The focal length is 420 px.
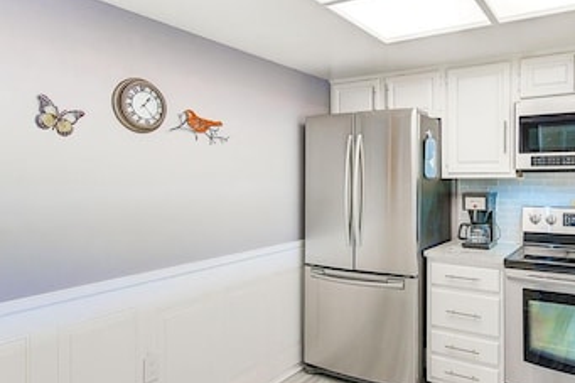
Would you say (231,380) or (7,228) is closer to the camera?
(7,228)

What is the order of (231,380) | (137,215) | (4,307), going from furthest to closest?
(231,380), (137,215), (4,307)

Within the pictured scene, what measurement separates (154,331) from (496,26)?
2353mm

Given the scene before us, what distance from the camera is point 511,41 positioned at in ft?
7.29

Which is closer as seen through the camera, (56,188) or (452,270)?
(56,188)

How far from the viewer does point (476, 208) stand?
2682mm

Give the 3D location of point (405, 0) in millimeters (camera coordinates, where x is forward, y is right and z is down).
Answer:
(1832, 555, -877)

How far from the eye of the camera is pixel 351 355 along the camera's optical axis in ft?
9.34

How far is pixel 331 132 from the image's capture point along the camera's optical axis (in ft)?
9.60

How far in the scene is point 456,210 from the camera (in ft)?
9.93

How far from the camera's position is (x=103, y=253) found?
6.96 feet

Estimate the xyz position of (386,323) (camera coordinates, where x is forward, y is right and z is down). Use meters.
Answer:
(2.68, 0.68, 0.86)

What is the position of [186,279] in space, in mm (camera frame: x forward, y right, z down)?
(2442, -509, 471)

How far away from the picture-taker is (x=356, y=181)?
279 cm

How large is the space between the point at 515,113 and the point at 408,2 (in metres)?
1.12

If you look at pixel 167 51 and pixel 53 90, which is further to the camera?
pixel 167 51

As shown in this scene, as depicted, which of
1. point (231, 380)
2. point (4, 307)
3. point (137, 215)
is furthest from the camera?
point (231, 380)

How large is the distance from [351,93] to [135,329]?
2158 mm

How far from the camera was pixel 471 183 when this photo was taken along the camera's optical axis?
2.96m

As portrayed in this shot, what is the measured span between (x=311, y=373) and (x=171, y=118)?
2.00 m

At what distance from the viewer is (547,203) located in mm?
2583

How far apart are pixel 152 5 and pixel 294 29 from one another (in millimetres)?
683

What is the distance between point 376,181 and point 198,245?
1157 mm
